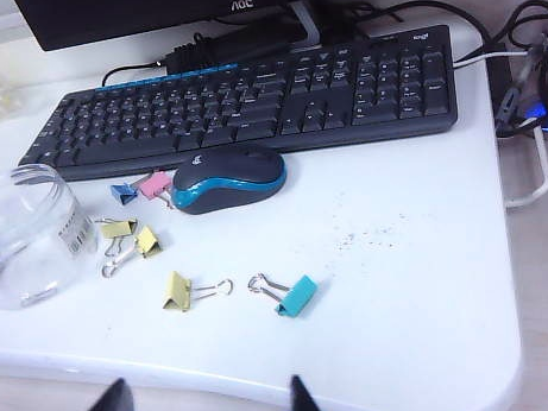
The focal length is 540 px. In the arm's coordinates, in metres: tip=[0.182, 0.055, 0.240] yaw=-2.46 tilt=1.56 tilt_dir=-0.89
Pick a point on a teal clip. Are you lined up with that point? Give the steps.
Teal clip: at (288, 295)
Where the gripper would land if it went straight down: below the picture
Error right in the picture ≈ -0.024 m
Error up in the picture ≈ 0.179 m
Picture right, in the arm's axes = (cos(yaw), sin(yaw)) = (cos(-2.46), sin(-2.46)) = (-0.777, -0.630)
Picture up, in the arm's axes = (-sin(yaw), cos(yaw)) = (0.630, -0.777)
Move = error right × picture right + error up × picture up = -0.024 × (-0.777, -0.630) + 0.179 × (0.630, -0.777) = (0.131, -0.124) m
New position = tip + move = (0.182, 0.055) + (0.131, -0.124) = (0.313, -0.069) m
Length of the move = √(0.131² + (-0.124)²) = 0.180 m
Lined up (within 0.02 m)? 0.180 ≥ 0.02, so no
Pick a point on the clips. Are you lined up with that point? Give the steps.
Clips: at (149, 239)
Where the gripper would land if it went straight down: below the picture
Error right in the picture ≈ -0.135 m
Error up in the picture ≈ 0.268 m
Picture right, in the arm's axes = (cos(yaw), sin(yaw)) = (cos(-2.46), sin(-2.46)) = (-0.777, -0.630)
Picture up, in the arm's axes = (-sin(yaw), cos(yaw)) = (0.630, -0.777)
Move = error right × picture right + error up × picture up = -0.135 × (-0.777, -0.630) + 0.268 × (0.630, -0.777) = (0.274, -0.123) m
New position = tip + move = (0.182, 0.055) + (0.274, -0.123) = (0.456, -0.068) m
Length of the move = √(0.274² + (-0.123)²) = 0.300 m
Lined up (within 0.02 m)? 0.300 ≥ 0.02, so no
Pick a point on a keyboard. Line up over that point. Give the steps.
Keyboard: at (257, 99)
Where the gripper would land if it went straight down: below the picture
Error right in the picture ≈ -0.042 m
Error up in the picture ≈ 0.413 m
Picture right, in the arm's axes = (cos(yaw), sin(yaw)) = (cos(-2.46), sin(-2.46)) = (-0.777, -0.630)
Picture up, in the arm's axes = (-sin(yaw), cos(yaw)) = (0.630, -0.777)
Move = error right × picture right + error up × picture up = -0.042 × (-0.777, -0.630) + 0.413 × (0.630, -0.777) = (0.293, -0.294) m
New position = tip + move = (0.182, 0.055) + (0.293, -0.294) = (0.475, -0.239) m
Length of the move = √(0.293² + (-0.294)²) = 0.415 m
Lined up already (within 0.02 m)? 0.415 ≥ 0.02, so no
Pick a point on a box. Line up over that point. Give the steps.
Box: at (18, 235)
Where the gripper would land if it went straight down: below the picture
Error right in the picture ≈ -0.210 m
Error up in the picture ≈ 0.241 m
Picture right, in the arm's axes = (cos(yaw), sin(yaw)) = (cos(-2.46), sin(-2.46)) = (-0.777, -0.630)
Picture up, in the arm's axes = (-sin(yaw), cos(yaw)) = (0.630, -0.777)
Move = error right × picture right + error up × picture up = -0.210 × (-0.777, -0.630) + 0.241 × (0.630, -0.777) = (0.315, -0.055) m
New position = tip + move = (0.182, 0.055) + (0.315, -0.055) = (0.497, 0.000) m
Length of the move = √(0.315² + (-0.055)²) = 0.320 m
Lined up already (within 0.02 m)? 0.320 ≥ 0.02, so no
